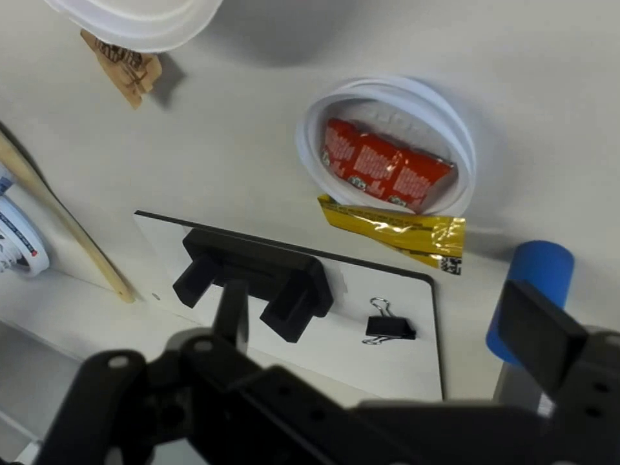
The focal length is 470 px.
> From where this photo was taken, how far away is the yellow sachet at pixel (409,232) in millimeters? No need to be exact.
261mm.
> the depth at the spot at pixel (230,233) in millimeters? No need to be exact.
397mm.
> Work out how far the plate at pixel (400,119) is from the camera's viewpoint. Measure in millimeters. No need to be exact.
228mm.
